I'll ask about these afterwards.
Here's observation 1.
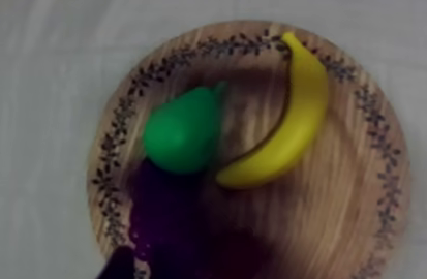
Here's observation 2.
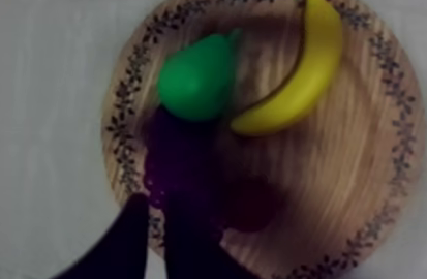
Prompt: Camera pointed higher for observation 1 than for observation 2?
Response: yes

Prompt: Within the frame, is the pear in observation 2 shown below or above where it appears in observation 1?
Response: above

